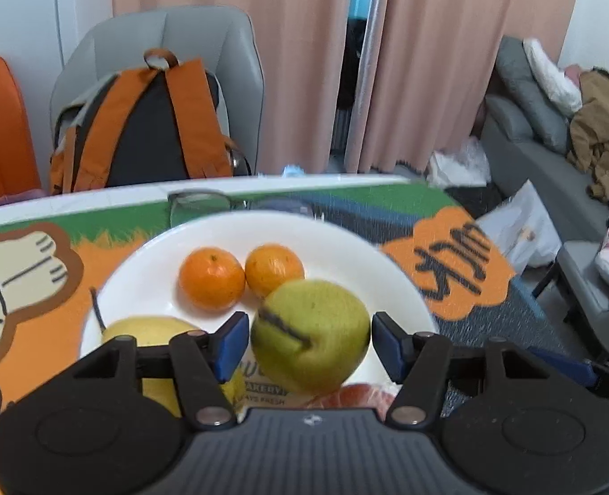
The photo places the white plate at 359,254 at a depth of 226 millimetres.
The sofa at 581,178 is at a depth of 1204 millimetres.
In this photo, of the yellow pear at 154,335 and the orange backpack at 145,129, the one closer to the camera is the yellow pear.
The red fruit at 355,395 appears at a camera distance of 155 millimetres.
